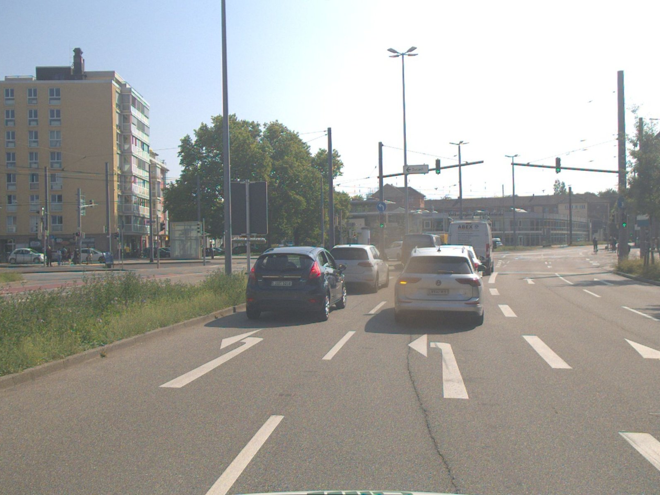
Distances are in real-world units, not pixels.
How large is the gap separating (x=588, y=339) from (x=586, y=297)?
9099 mm

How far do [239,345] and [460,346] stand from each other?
334 cm

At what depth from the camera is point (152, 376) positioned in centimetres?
769

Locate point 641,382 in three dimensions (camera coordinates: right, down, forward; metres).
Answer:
(3.53, 1.46, 7.60)

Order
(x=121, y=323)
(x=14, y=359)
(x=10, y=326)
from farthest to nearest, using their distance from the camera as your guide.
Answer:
(x=121, y=323)
(x=10, y=326)
(x=14, y=359)

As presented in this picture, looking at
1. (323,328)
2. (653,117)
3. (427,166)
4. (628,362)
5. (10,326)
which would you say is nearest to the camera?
(10,326)

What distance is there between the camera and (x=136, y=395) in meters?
6.78

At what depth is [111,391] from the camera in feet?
22.6

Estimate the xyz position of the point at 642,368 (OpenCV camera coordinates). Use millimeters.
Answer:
(3954, 1459, 8469)

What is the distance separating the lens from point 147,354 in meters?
9.30

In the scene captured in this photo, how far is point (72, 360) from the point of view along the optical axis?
26.9 feet

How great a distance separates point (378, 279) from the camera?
20934 millimetres

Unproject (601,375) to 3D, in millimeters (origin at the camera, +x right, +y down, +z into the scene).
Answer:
(3239, 1461, 7986)

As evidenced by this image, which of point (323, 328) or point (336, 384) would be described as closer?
point (336, 384)

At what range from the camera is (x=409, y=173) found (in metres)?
40.0

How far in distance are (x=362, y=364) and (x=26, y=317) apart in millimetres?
5195

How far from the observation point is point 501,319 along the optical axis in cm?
1385

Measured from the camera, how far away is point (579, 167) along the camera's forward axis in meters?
38.7

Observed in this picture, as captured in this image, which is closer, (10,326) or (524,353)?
(10,326)

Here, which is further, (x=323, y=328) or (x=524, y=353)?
(x=323, y=328)

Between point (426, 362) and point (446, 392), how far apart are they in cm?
191

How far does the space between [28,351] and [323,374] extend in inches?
134

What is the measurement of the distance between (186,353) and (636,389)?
5751 mm
